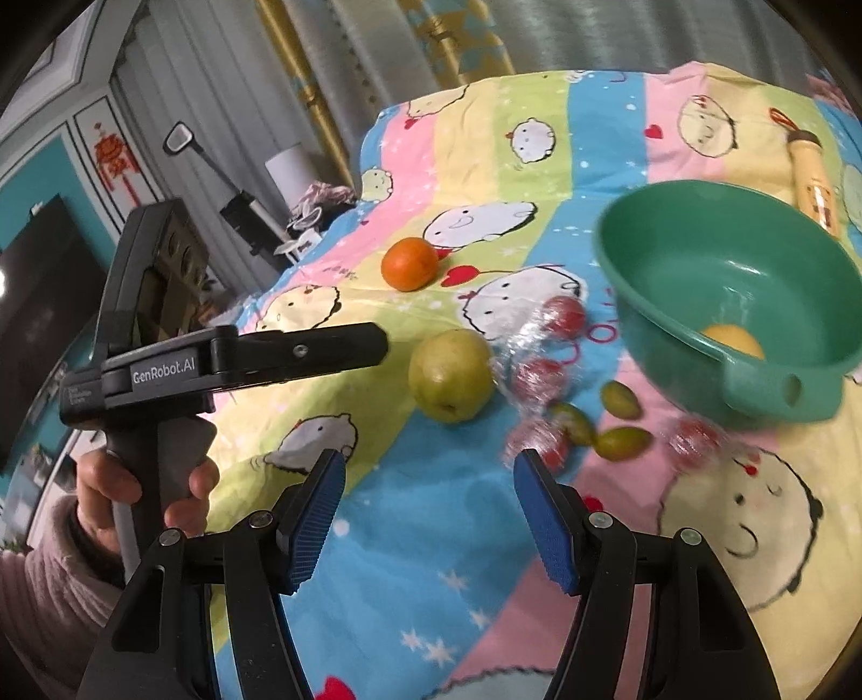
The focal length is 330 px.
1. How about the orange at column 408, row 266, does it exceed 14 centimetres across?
nope
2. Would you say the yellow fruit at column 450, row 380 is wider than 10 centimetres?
nope
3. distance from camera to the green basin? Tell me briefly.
Somewhere near 20.8 centimetres.
